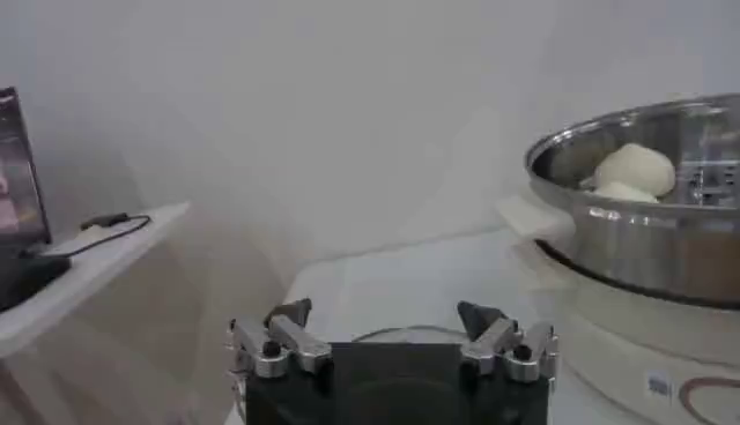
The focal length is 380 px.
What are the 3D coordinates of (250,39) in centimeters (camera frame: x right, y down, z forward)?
(-20.1, -29.8, 65.3)

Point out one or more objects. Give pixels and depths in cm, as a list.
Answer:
- bun [634,171]: 39.7 cm

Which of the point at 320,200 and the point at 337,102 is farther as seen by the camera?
the point at 320,200

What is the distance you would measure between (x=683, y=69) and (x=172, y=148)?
2.918 ft

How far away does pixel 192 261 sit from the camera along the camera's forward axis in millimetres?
864

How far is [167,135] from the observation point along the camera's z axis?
29.34 inches

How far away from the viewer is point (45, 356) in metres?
1.03

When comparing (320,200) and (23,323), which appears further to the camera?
(320,200)

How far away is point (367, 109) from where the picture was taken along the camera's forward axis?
2.211 feet

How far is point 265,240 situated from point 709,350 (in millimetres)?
715

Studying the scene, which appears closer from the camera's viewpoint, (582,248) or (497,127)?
(582,248)

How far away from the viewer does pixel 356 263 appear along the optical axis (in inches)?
29.64

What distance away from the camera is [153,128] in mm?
743

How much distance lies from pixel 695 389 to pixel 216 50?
30.14 inches

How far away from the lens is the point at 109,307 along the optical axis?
3.143ft

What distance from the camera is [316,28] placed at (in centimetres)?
63.0

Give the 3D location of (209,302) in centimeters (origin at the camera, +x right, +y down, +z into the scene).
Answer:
(-37.6, 21.2, 90.7)

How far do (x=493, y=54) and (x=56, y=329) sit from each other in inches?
48.66
